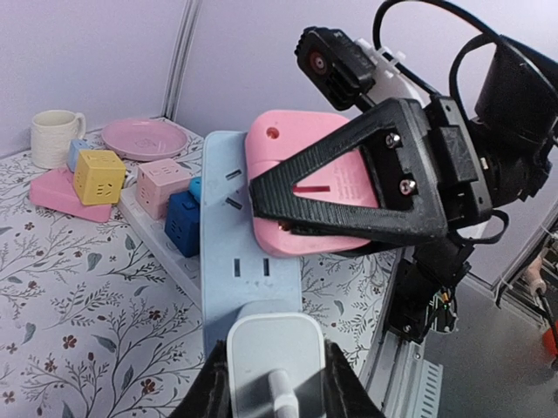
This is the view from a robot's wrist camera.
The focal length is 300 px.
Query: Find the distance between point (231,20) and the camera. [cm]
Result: approx. 65.6 cm
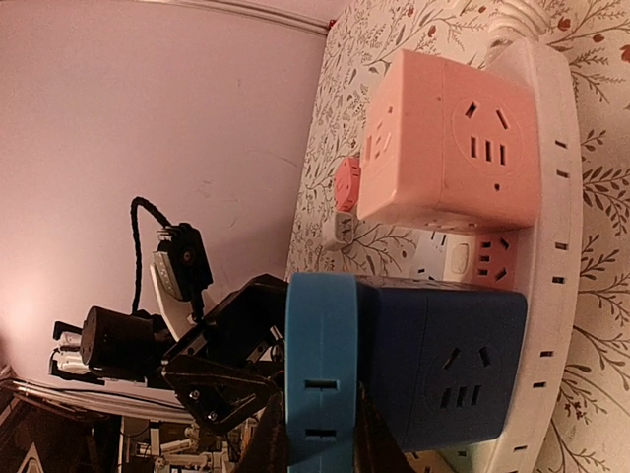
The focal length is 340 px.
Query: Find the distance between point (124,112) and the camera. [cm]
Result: approx. 64.3 cm
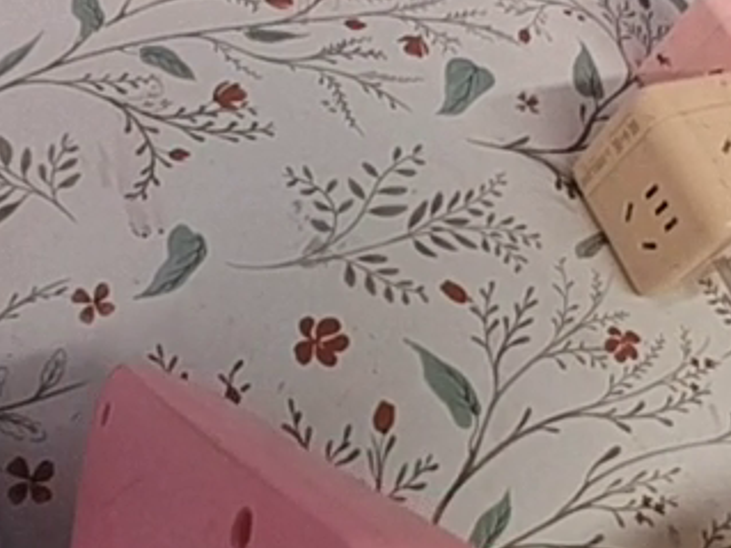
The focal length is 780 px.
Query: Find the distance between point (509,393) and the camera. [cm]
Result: approx. 23.9 cm
